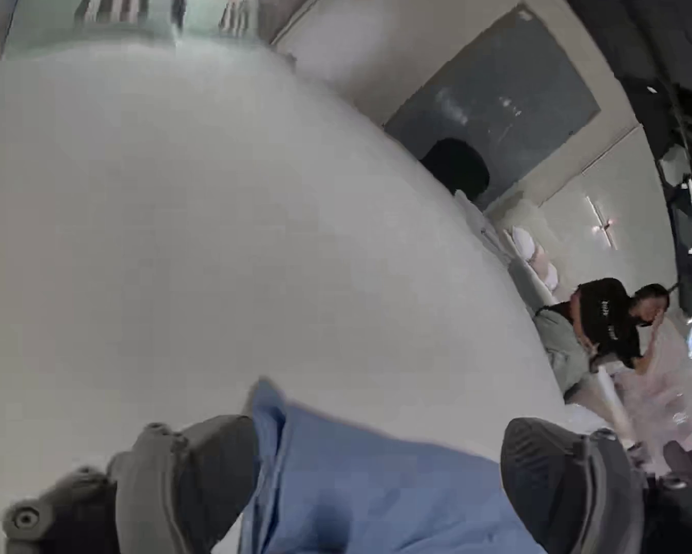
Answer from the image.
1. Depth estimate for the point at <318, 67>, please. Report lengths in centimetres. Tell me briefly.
It's 221.6 centimeters away.
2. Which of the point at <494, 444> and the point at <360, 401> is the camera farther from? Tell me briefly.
The point at <494, 444> is more distant.
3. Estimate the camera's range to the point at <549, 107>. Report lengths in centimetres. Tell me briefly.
212.4 centimeters or so.
